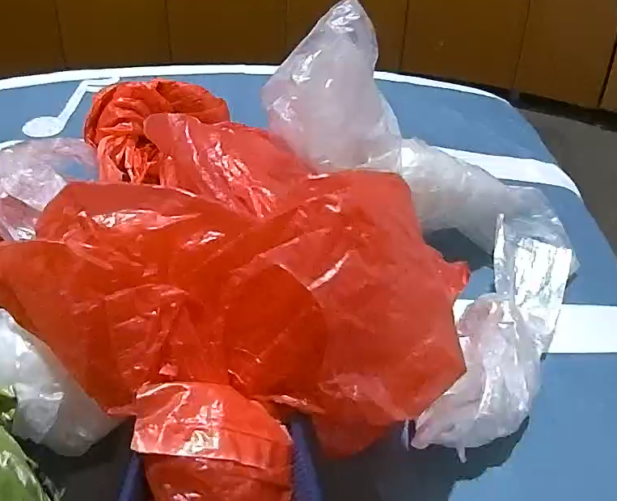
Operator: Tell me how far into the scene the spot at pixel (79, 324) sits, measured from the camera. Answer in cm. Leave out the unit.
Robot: 9.9
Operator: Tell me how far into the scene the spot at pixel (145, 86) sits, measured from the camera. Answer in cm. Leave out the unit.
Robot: 22.4
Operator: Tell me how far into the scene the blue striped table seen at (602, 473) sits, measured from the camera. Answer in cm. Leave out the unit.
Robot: 14.9
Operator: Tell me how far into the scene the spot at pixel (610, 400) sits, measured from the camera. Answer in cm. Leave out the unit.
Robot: 17.5
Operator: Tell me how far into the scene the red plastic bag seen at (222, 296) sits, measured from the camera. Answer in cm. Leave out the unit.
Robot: 10.3
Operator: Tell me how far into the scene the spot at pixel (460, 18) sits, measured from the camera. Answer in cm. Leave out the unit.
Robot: 144.2
